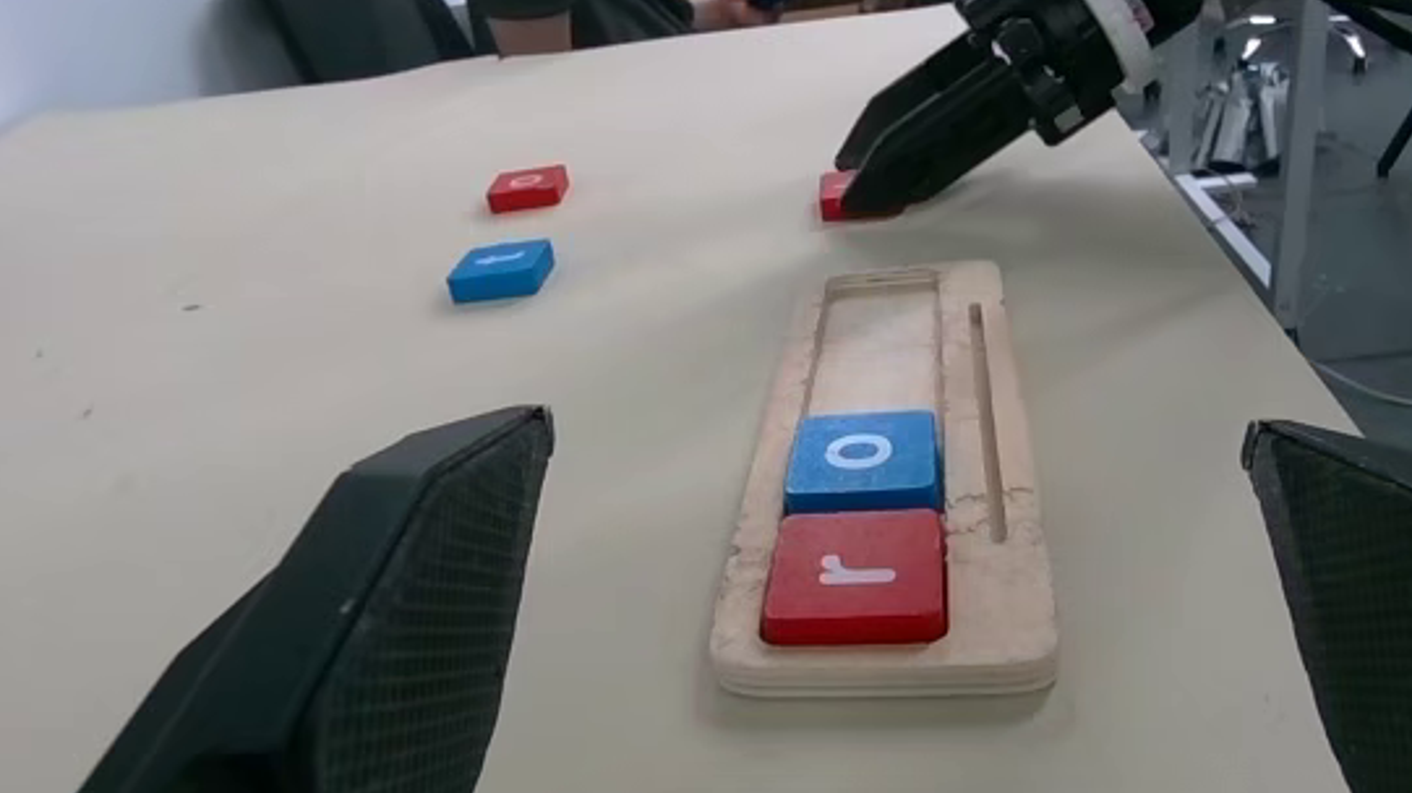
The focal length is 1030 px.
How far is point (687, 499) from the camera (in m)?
0.23
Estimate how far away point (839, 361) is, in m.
0.28
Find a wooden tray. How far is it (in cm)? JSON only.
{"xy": [914, 337], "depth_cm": 28.1}
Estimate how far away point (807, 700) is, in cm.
17.9
